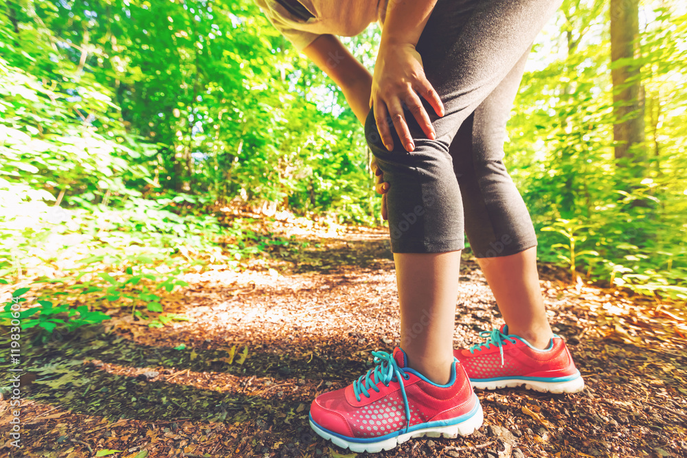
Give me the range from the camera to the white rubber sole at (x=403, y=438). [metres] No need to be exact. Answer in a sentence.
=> Measured from the camera, the white rubber sole at (x=403, y=438) is 0.47 m away.
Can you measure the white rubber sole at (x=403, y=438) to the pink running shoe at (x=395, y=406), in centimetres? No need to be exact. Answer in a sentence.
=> Going straight from the white rubber sole at (x=403, y=438) to the pink running shoe at (x=395, y=406) covers 4 cm.
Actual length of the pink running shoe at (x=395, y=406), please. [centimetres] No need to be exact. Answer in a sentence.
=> Along its longest axis, the pink running shoe at (x=395, y=406) measures 25 cm.
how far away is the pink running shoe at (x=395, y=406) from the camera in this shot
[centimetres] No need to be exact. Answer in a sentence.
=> Seen from the camera, the pink running shoe at (x=395, y=406) lies at a depth of 48 cm.
